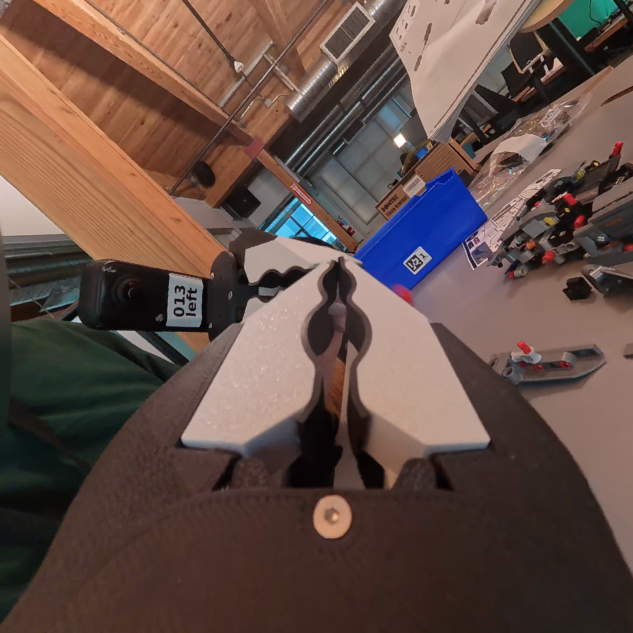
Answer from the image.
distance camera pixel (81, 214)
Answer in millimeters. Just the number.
726
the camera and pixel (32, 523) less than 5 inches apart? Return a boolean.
false
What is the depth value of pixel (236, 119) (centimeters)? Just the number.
471.0
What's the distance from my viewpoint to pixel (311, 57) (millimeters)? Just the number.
4313
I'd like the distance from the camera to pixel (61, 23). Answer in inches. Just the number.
91.0
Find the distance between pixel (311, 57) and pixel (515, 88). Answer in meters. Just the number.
3.074
